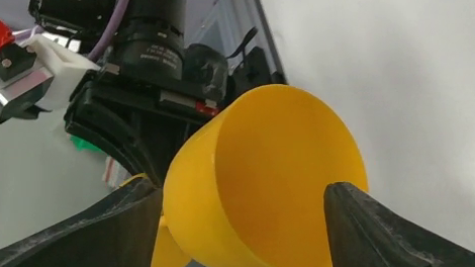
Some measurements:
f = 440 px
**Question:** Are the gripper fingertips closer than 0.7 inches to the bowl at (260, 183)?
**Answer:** no

